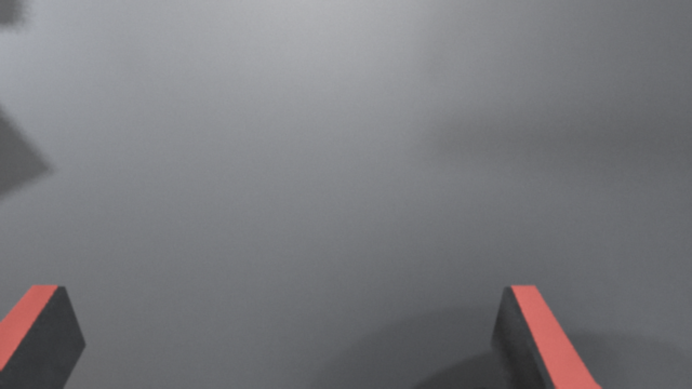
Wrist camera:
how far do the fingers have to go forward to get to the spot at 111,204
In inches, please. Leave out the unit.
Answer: 3.2
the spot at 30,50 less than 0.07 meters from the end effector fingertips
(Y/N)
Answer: N.
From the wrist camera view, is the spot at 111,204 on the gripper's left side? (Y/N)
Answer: Y.
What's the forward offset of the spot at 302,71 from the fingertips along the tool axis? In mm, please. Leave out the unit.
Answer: 84
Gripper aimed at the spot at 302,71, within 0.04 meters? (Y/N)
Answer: Y.
